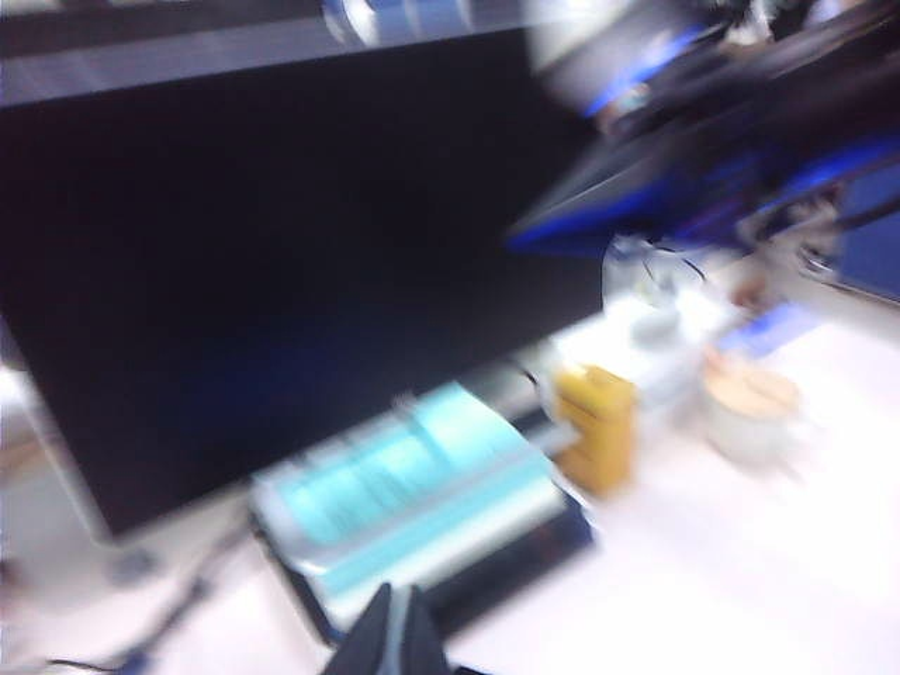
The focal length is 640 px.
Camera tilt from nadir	60 deg
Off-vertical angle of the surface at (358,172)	4 deg
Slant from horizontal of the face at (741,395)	2 deg
